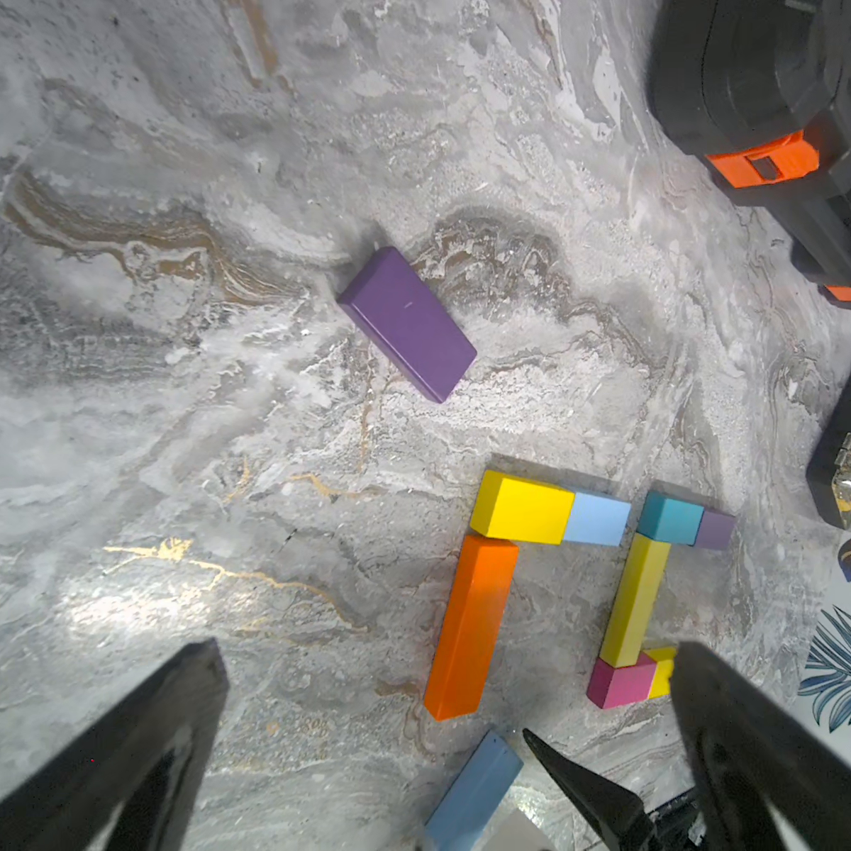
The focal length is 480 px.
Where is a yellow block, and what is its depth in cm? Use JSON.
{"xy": [521, 509], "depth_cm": 25.0}
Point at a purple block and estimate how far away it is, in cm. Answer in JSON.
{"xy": [403, 317], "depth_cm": 19.2}
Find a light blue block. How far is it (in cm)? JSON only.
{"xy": [488, 775], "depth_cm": 28.1}
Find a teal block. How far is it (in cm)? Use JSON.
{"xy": [672, 518], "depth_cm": 34.3}
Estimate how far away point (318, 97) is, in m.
0.173
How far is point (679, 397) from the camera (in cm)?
34.7
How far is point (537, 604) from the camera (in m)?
0.295
